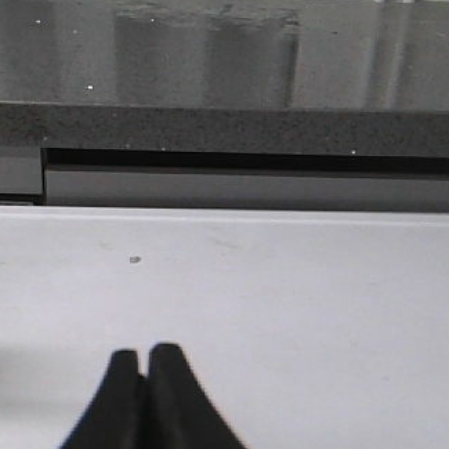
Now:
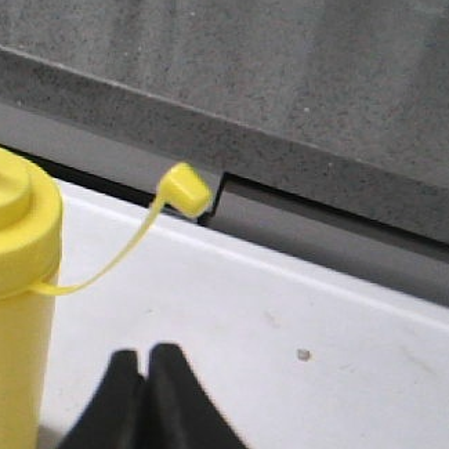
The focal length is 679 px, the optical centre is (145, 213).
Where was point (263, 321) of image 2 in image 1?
[98, 248]
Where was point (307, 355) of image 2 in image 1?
[137, 259]
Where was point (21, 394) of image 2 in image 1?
out of view
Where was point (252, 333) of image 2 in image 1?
[90, 257]
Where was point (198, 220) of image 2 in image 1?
[33, 203]
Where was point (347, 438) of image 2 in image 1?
[176, 297]
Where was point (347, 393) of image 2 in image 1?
[172, 272]
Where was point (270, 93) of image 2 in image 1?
[59, 85]
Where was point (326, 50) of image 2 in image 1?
[102, 57]
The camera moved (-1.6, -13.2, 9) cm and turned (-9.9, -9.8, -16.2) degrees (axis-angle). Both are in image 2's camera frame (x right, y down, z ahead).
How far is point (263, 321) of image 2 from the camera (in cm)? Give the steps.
In image 1: (98, 248)
Lens distortion: small
Without the rotation = (98, 248) rotated by (9.9, 9.8, 16.2) degrees = (222, 133)
Disparity in y = 133 − 321 = -188 px
Pixels from centre = 133 − 213 = -80 px
Depth = (focal length × move down − pixels from centre × move ahead) / disparity = (679 × (-13.2) − (-80) × 9) / (-188) = (-8962.8 − (-720)) / (-188) = -8242.8 / (-188) = 43.8 cm
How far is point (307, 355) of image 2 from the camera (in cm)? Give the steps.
In image 1: (137, 259)
Lens distortion: small
Without the rotation = (137, 259) rotated by (9.9, 9.8, 16.2) degrees = (257, 155)
Disparity in y = 155 − 355 = -200 px
Pixels from centre = 155 − 213 = -58 px
Depth = (focal length × move down − pixels from centre × move ahead) / disparity = (679 × (-13.2) − (-58) × 9) / (-200) = (-8962.8 − (-522)) / (-200) = -8440.8 / (-200) = 42.2 cm
